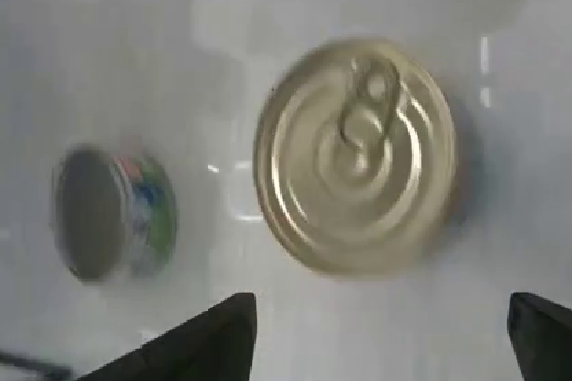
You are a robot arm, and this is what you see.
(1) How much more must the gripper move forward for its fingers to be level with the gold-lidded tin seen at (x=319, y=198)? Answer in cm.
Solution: 7 cm.
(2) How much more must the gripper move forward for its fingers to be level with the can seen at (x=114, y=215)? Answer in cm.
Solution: 14 cm.
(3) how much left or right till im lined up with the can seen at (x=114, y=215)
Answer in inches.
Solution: 6 in to the left.
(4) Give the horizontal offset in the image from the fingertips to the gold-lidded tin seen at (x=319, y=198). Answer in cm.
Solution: 2 cm to the left.
